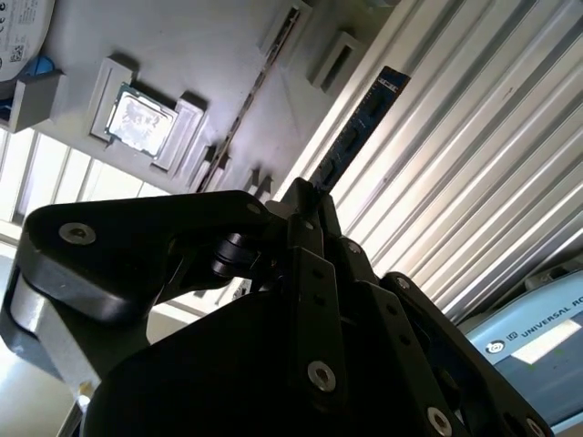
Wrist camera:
camera range gap pixel [101, 163] over pixel [20, 302] ... 19 centimeters
camera-to-pixel [354, 35] distance ... 22 centimeters
Euclidean distance pixel [38, 137] to pixel [20, 302] ... 23 centimeters
nearer of pixel [73, 98] and pixel [34, 310] ... pixel [34, 310]
pixel [429, 261] camera depth ... 32 centimeters
